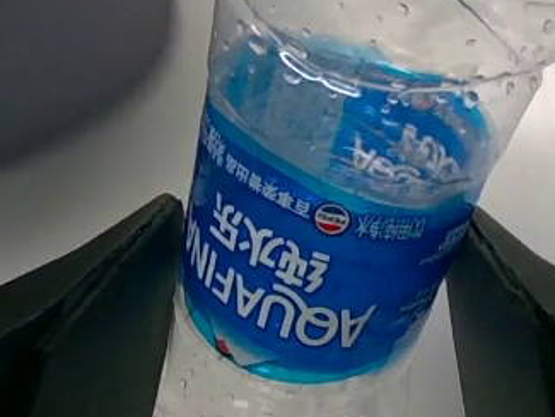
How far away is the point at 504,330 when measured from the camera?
3.85 inches

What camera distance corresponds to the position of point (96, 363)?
0.338 ft

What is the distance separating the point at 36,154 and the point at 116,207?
60mm

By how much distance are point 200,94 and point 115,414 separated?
31.3 cm

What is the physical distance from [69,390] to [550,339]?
0.06 m

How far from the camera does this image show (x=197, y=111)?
40.8 centimetres

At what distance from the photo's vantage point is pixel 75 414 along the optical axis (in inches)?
3.79

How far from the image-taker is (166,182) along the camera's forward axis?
1.353ft

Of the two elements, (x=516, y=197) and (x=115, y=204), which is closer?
(x=516, y=197)

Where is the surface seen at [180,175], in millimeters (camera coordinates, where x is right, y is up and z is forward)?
(-58, 21, 410)

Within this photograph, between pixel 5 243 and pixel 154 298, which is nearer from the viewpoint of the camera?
pixel 154 298

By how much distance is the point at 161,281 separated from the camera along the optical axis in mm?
138

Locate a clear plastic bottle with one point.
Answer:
(340, 212)

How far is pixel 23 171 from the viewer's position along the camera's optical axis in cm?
44.6

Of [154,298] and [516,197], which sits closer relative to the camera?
[154,298]

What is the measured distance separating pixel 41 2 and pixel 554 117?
0.834 ft

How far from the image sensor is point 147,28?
37.2cm

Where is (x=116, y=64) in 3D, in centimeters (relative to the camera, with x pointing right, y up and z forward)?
(-8.6, 7.8, 36.4)
